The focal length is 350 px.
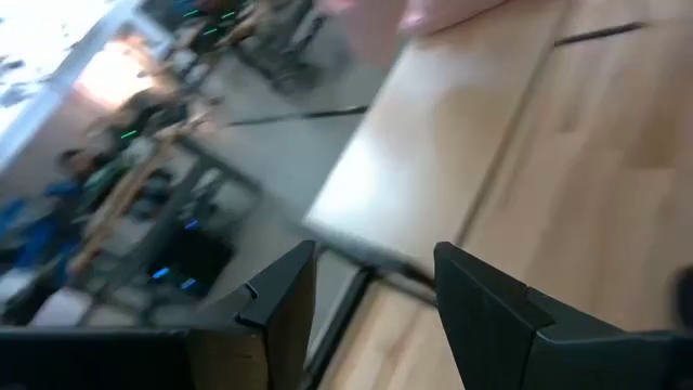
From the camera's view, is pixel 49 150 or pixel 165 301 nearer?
pixel 165 301

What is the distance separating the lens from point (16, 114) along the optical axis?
3180mm

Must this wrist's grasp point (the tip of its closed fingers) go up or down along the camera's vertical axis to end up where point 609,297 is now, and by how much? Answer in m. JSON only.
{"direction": "down", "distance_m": 0.066}

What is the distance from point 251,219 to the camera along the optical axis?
2.895m

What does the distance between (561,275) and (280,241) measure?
2.197 m

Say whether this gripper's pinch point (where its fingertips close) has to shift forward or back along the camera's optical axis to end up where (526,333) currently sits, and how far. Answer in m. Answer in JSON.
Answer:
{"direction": "back", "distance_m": 0.051}

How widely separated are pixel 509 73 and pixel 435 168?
0.348 ft

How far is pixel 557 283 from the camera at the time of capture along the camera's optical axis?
0.331 meters

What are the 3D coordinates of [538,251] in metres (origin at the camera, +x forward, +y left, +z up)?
(0.359, -0.195, -0.055)

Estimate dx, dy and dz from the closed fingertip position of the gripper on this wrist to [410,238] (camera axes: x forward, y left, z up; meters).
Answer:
(0.176, -0.040, -0.014)

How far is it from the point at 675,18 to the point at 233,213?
306.7 cm

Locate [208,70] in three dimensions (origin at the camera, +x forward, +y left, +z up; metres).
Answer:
(3.924, 1.577, 1.429)

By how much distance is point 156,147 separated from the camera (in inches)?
107.00

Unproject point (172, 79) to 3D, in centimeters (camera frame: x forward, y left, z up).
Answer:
(378.4, 191.2, 128.6)

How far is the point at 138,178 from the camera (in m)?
2.657

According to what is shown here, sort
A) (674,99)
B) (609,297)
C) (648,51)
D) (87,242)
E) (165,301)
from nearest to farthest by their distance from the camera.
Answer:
(609,297) → (674,99) → (648,51) → (87,242) → (165,301)

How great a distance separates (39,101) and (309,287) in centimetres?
438.7

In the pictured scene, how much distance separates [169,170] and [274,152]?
0.909 meters

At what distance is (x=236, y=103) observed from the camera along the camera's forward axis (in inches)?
168.14

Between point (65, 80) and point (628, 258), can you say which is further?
point (65, 80)

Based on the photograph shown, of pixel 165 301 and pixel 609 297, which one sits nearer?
pixel 609 297

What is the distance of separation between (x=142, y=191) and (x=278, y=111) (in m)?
1.651

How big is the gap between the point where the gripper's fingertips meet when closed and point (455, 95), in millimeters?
278

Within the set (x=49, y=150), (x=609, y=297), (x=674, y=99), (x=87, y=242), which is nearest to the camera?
(x=609, y=297)

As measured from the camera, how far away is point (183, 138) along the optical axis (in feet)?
9.442

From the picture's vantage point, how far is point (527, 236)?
0.375 meters

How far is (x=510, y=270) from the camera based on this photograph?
368mm
